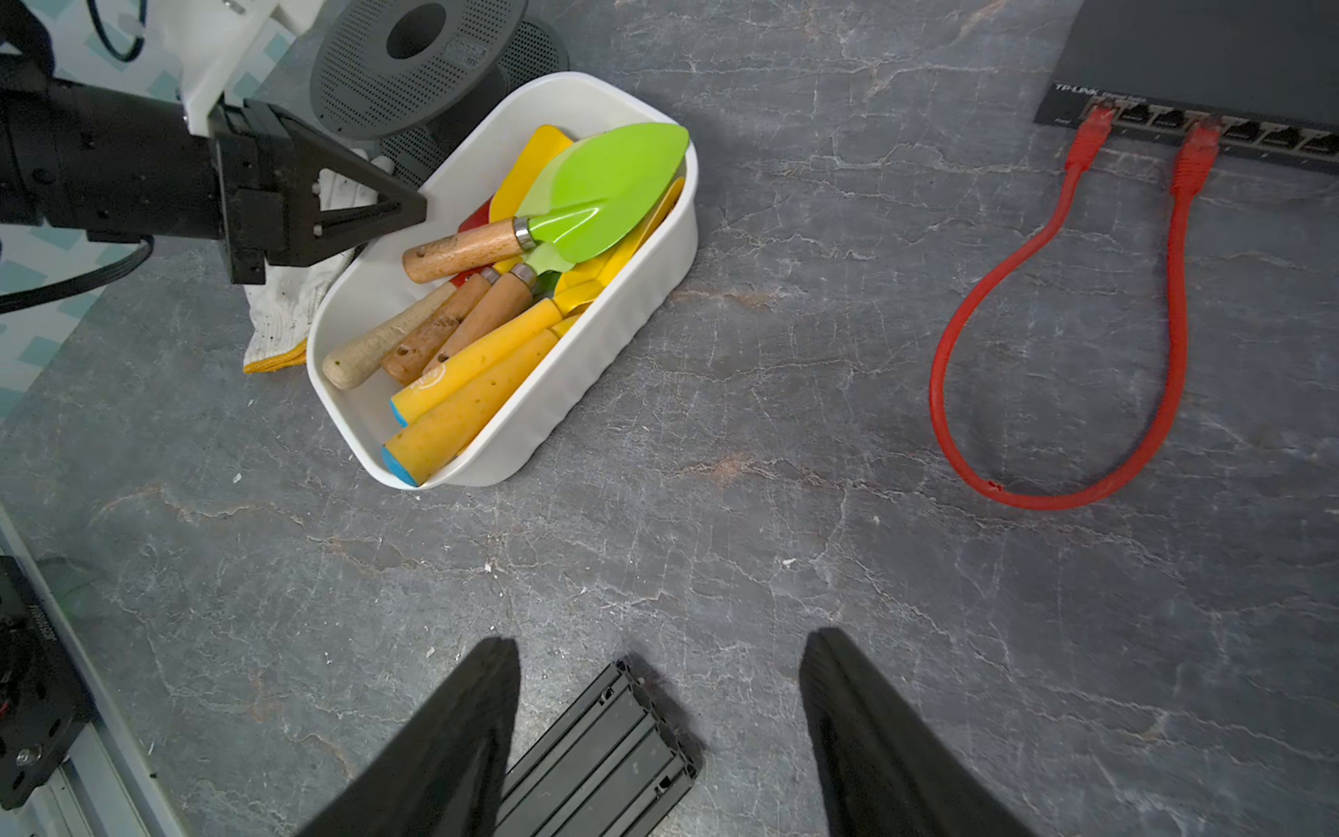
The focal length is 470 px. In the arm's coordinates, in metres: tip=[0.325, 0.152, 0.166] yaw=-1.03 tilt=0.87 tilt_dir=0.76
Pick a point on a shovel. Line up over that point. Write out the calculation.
Shovel: at (597, 190)
Where the gripper would land: (739, 633)
Error right in the picture ≈ -0.061 m
Error up in the picture ≈ 0.215 m
Picture right, in the arm's axes = (cos(yaw), sin(yaw)) = (cos(-1.03), sin(-1.03)) = (0.515, -0.857)
Picture up, in the arm's axes = (-sin(yaw), cos(yaw)) = (0.857, 0.515)
Move = error right * picture right + error up * picture up = -0.061 * (0.515, -0.857) + 0.215 * (0.857, 0.515) = (0.153, 0.163) m
Goal = tip + move = (0.325, 0.152) + (0.153, 0.163) = (0.478, 0.315) m
Length of the move = sqrt(0.153^2 + 0.163^2) = 0.224 m
Lined up before the move (within 0.02 m)? 0.224 >= 0.02, so no
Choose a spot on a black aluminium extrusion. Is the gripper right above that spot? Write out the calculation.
Black aluminium extrusion: at (602, 777)
Where the gripper would land: (739, 633)
Error right in the picture ≈ -0.066 m
Error up in the picture ≈ -0.059 m
Picture right, in the arm's axes = (cos(yaw), sin(yaw)) = (cos(-1.03), sin(-1.03)) = (0.515, -0.857)
Picture up, in the arm's axes = (-sin(yaw), cos(yaw)) = (0.857, 0.515)
Move = error right * picture right + error up * picture up = -0.066 * (0.515, -0.857) + (-0.059) * (0.857, 0.515) = (-0.085, 0.026) m
Goal = tip + move = (0.325, 0.152) + (-0.085, 0.026) = (0.240, 0.178) m
Length of the move = sqrt((-0.085)^2 + 0.026^2) = 0.089 m
Lined up (within 0.02 m)? 0.089 >= 0.02, so no
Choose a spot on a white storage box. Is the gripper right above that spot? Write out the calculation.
White storage box: at (574, 102)
Where the gripper would land: (739, 633)
Error right in the picture ≈ -0.084 m
Error up in the picture ≈ 0.294 m
Picture right, in the arm's axes = (cos(yaw), sin(yaw)) = (cos(-1.03), sin(-1.03)) = (0.515, -0.857)
Picture up, in the arm's axes = (-sin(yaw), cos(yaw)) = (0.857, 0.515)
Move = error right * picture right + error up * picture up = -0.084 * (0.515, -0.857) + 0.294 * (0.857, 0.515) = (0.209, 0.223) m
Goal = tip + move = (0.325, 0.152) + (0.209, 0.223) = (0.534, 0.375) m
Length of the move = sqrt(0.209^2 + 0.223^2) = 0.306 m
Lined up (within 0.02 m)? 0.306 >= 0.02, so no
